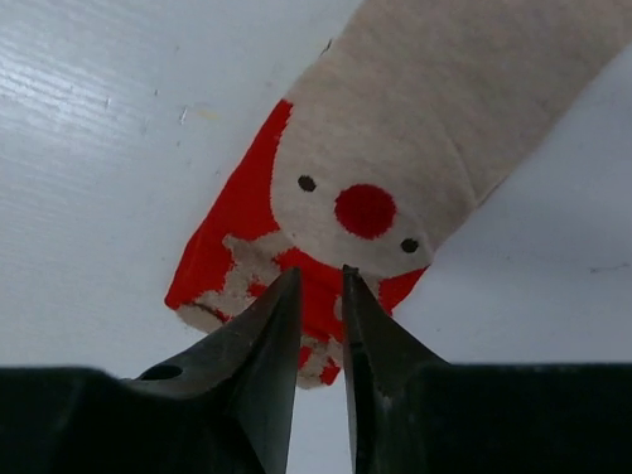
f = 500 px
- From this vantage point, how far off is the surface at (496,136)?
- 16.4 centimeters.
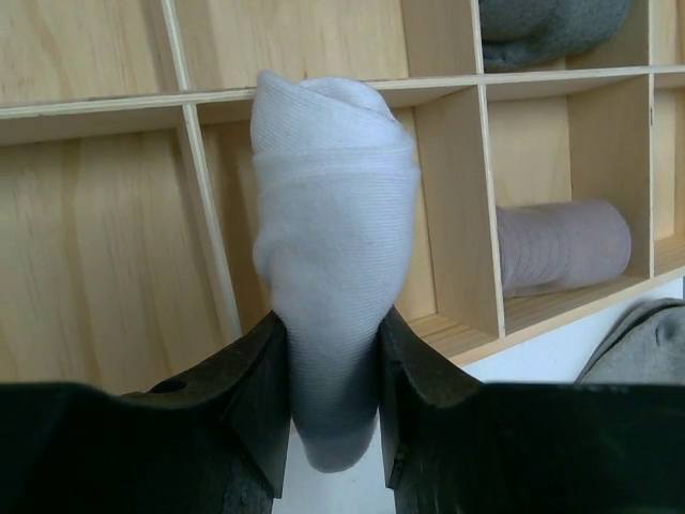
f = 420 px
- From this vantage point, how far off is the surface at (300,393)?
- 7.0 centimeters.
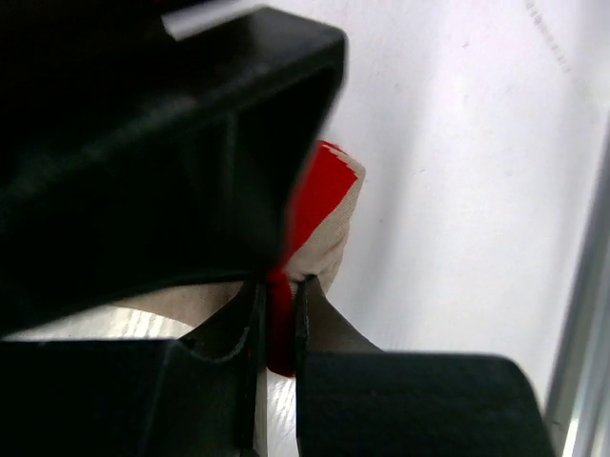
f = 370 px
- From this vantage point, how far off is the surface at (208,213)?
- 8.0 centimeters.
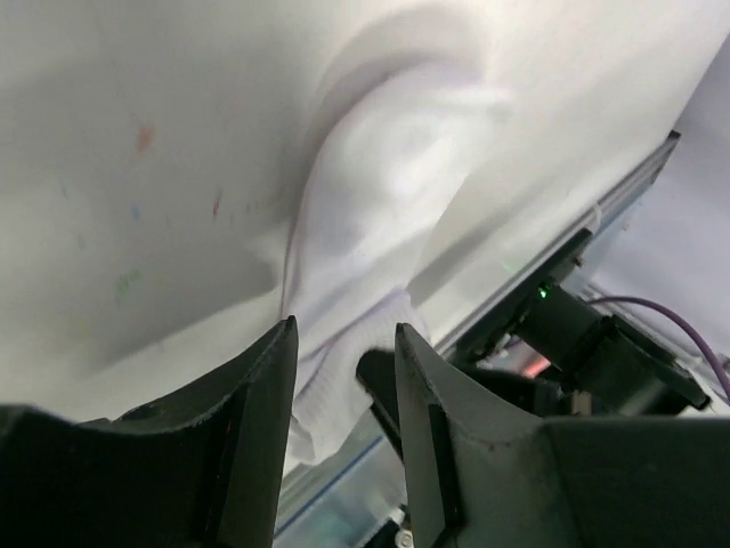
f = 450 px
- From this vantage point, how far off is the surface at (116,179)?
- 9.8 centimeters.
